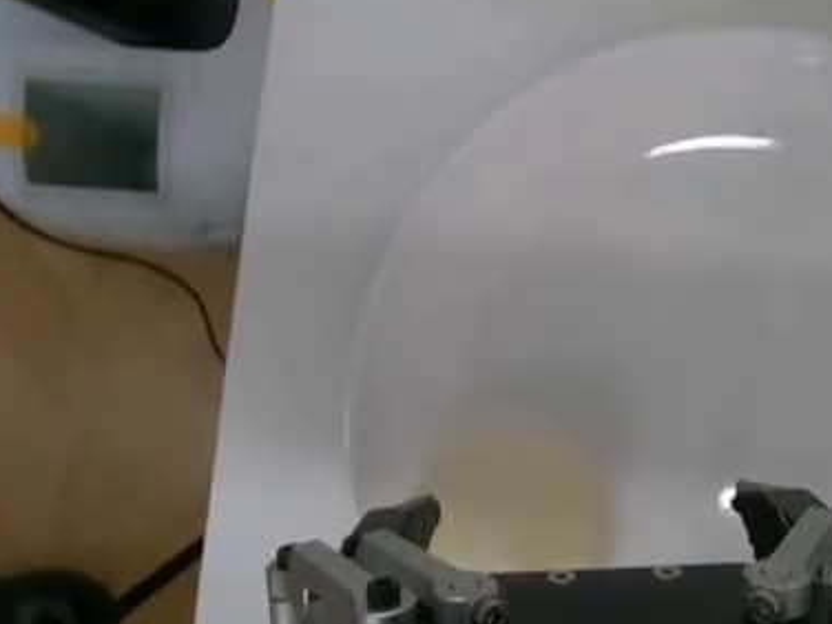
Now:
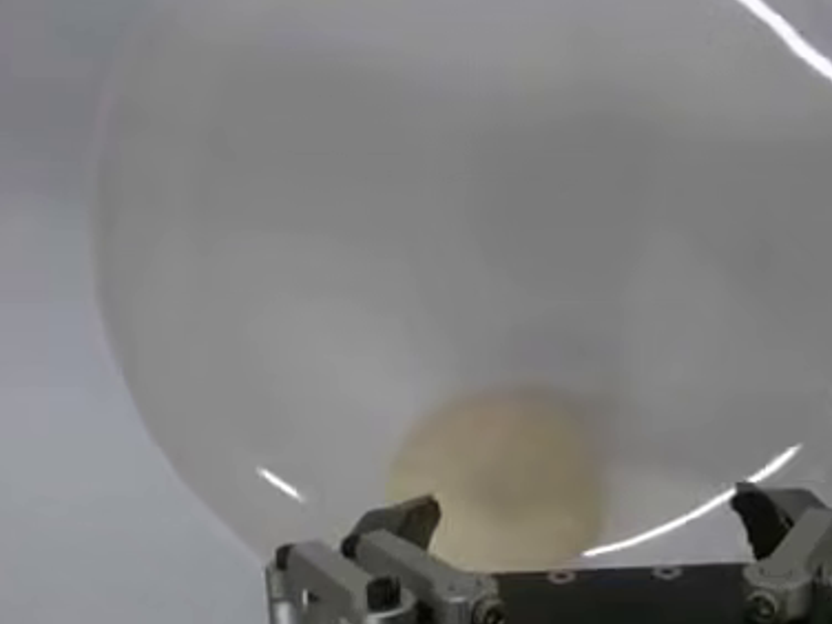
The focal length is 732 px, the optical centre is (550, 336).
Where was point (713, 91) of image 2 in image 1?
out of view
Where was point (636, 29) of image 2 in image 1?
out of view
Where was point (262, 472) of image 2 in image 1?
out of view
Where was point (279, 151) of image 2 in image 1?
[504, 364]
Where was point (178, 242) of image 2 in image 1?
[413, 454]
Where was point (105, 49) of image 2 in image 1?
[343, 271]
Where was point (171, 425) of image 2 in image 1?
out of view
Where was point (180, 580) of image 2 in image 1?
out of view
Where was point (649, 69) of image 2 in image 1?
out of view
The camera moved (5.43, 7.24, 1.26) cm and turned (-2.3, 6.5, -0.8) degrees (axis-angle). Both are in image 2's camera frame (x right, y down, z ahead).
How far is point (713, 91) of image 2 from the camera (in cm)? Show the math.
Match in image 1: out of view, so can't triangulate
Depth by eye ~ 30.7 cm
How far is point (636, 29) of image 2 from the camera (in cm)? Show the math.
Match in image 1: out of view, so can't triangulate
Depth by eye ~ 30.3 cm
